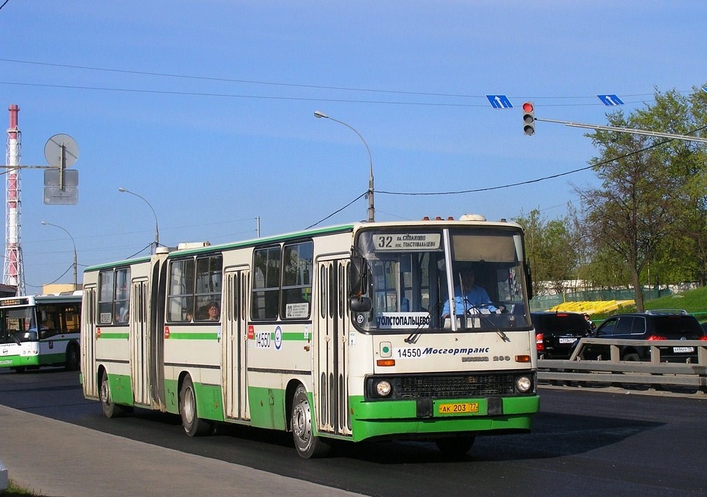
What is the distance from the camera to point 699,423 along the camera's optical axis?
1625cm

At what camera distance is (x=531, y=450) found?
13.2 meters

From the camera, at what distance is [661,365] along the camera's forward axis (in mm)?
22359

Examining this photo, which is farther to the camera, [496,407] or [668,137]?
[668,137]

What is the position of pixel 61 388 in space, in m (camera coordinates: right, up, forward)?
(-8.33, -4.00, 30.42)

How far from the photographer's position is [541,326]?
100 feet

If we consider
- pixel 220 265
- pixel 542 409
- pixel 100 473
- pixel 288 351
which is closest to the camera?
pixel 100 473

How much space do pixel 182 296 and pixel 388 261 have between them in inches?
244

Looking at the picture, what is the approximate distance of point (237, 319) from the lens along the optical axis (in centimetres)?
1509

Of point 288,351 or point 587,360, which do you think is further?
point 587,360

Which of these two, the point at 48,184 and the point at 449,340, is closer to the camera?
the point at 449,340

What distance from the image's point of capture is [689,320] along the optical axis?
86.7ft

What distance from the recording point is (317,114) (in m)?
37.7

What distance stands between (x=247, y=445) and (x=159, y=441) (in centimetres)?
166

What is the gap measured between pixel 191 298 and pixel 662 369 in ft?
34.9

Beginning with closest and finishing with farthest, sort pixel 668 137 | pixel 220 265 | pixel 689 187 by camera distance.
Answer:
pixel 220 265 → pixel 668 137 → pixel 689 187

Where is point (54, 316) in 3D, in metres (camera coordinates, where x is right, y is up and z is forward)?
(-11.50, -2.61, 41.00)

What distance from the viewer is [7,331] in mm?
40312

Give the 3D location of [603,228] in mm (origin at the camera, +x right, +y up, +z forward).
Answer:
(16935, 1324, 72000)

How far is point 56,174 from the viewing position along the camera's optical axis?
24828 millimetres

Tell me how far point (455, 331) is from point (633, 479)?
247cm

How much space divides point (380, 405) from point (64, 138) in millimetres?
14960

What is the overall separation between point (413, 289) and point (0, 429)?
26.5ft
